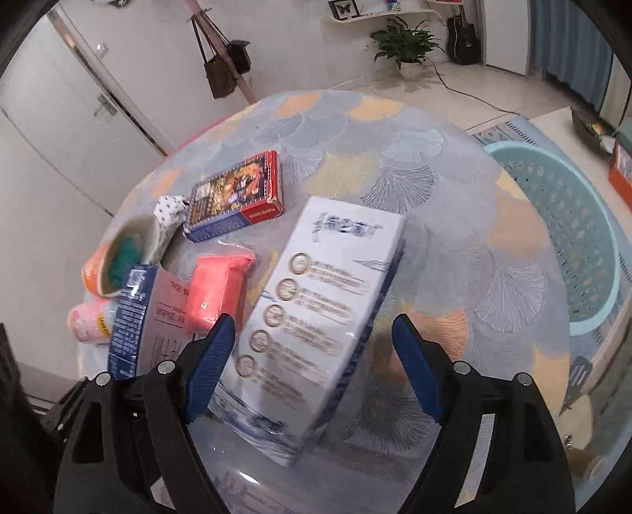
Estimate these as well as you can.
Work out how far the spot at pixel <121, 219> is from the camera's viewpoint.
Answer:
around 288 mm
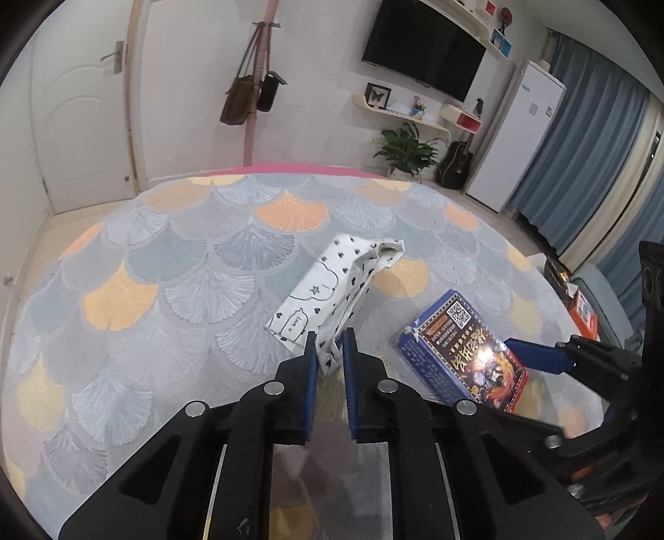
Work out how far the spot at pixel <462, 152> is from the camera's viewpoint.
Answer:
around 2058 mm
